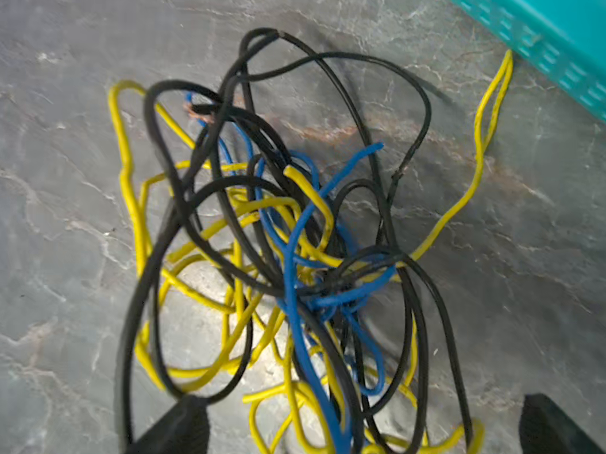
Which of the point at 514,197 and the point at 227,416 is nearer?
the point at 514,197

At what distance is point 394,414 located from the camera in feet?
0.585

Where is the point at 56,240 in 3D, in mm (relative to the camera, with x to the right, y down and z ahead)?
(-135, 6, 244)

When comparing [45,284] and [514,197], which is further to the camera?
[45,284]

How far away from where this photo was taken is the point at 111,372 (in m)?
0.229

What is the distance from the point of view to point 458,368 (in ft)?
0.547

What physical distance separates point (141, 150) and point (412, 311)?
16.7 centimetres

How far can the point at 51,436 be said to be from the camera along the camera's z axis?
0.240 metres

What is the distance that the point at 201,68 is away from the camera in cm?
21.7

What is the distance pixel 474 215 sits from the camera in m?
0.168

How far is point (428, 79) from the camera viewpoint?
17.6cm

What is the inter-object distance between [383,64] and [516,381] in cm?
15.0

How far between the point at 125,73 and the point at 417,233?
0.184m

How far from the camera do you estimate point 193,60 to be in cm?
21.8

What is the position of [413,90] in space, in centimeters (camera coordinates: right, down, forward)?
(5.4, -6.3, 17.8)

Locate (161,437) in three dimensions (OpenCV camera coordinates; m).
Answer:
(-0.029, 0.041, 0.091)

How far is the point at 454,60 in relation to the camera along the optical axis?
17.2 centimetres

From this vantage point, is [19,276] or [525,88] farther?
[19,276]

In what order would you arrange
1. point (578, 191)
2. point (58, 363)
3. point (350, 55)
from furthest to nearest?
1. point (58, 363)
2. point (350, 55)
3. point (578, 191)

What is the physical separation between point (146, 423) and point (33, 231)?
0.121 m

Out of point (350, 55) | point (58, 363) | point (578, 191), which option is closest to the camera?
point (578, 191)

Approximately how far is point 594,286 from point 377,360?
0.326ft
